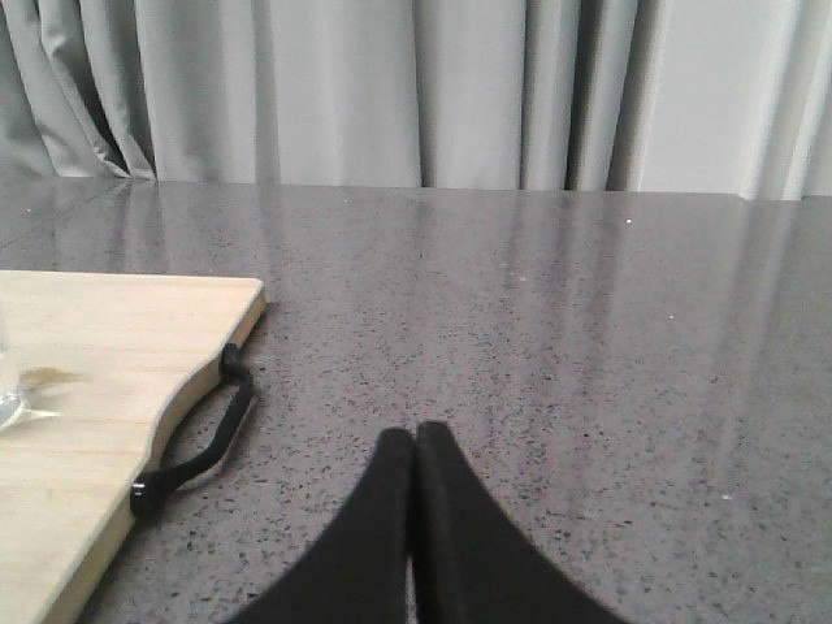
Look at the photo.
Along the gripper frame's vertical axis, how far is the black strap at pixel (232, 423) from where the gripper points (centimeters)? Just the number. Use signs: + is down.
7.1
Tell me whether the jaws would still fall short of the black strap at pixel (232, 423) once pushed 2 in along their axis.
Yes.
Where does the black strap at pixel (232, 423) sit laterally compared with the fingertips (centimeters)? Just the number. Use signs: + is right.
-7.7
